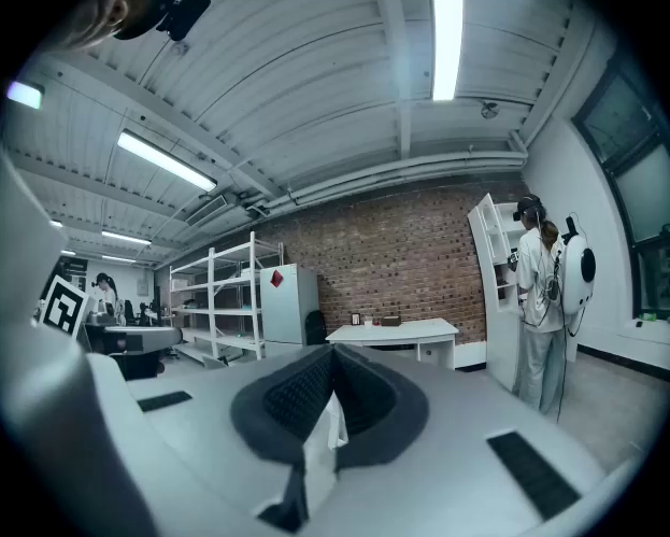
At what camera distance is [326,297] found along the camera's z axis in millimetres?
2133

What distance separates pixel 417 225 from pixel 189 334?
13.194 ft

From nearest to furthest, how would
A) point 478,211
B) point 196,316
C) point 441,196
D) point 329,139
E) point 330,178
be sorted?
point 478,211, point 329,139, point 441,196, point 330,178, point 196,316

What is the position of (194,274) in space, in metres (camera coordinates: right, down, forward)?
(-3.520, 0.172, 3.290)

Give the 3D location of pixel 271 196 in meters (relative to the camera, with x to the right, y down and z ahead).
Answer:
(-0.937, -1.066, 2.184)

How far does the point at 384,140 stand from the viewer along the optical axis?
5.282 ft

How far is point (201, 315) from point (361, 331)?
3.728 meters

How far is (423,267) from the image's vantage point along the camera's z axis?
1.776 metres

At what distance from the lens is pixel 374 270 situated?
1961mm

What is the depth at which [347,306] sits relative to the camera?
2026 millimetres

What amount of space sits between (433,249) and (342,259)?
114.2 cm

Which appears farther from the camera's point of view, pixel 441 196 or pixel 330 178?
pixel 330 178

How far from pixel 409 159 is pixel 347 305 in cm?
187.2

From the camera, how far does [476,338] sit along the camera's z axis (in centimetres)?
145.2

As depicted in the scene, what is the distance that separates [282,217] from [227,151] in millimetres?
1290

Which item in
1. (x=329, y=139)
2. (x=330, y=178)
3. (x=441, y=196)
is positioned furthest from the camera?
(x=330, y=178)

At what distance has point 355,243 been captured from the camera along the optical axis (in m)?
2.075

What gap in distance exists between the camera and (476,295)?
1523 millimetres

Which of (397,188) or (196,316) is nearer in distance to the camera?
(397,188)

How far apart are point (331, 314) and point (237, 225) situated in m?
2.350

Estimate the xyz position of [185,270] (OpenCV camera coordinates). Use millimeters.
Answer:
(-3152, 55, 2692)

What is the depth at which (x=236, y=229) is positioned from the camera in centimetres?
270.5

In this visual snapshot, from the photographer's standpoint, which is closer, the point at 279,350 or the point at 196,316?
the point at 279,350
